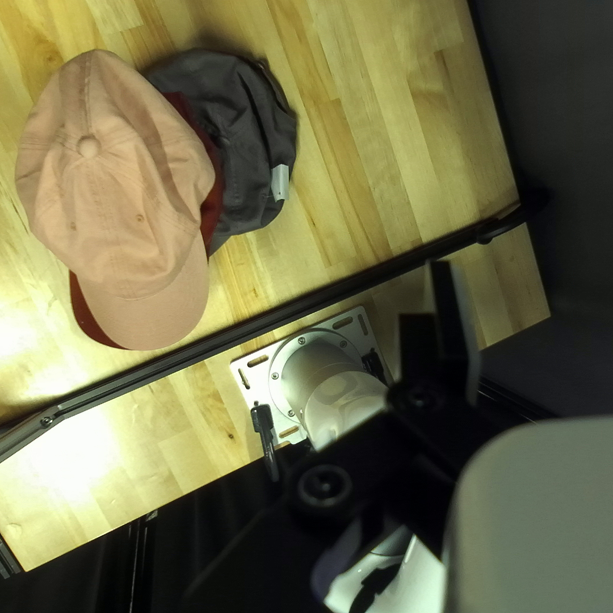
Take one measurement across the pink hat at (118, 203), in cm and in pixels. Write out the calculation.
Real size ≈ 16.6 cm
Edge pixels: (52, 251), (202, 144)
Size in the image = √((202 − 52)² + (251 − 144)²) = 184 px
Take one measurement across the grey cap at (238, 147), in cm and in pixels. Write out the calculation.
Real size ≈ 18.6 cm
Edge pixels: (202, 49), (267, 223)
Size in the image = √((267 − 202)² + (223 − 49)²) = 186 px
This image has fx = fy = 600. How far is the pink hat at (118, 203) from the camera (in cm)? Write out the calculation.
Depth = focal length × real size ÷ size in the image = 600 × 16.6 ÷ 184 = 54.1 cm
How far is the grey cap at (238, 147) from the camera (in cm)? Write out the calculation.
Depth = focal length × real size ÷ size in the image = 600 × 18.6 ÷ 186 = 60.0 cm
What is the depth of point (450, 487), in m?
0.090
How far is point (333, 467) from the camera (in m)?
0.095
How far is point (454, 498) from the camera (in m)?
0.076
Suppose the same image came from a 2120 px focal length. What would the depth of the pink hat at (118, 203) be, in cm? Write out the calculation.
Depth = focal length × real size ÷ size in the image = 2120 × 16.6 ÷ 184 = 191.3 cm
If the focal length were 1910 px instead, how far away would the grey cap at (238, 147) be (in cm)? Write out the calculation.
Depth = focal length × real size ÷ size in the image = 1910 × 18.6 ÷ 186 = 191.0 cm
